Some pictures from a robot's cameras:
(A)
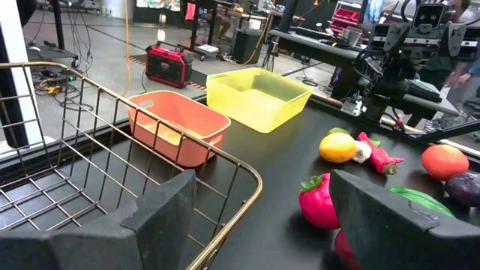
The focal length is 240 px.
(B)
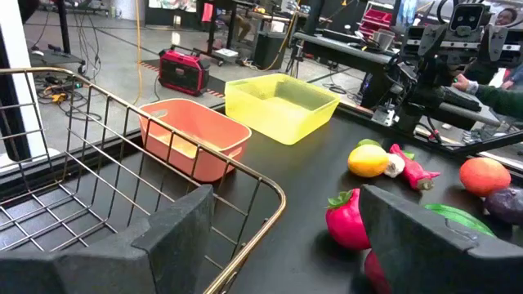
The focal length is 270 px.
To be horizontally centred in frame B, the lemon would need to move left.
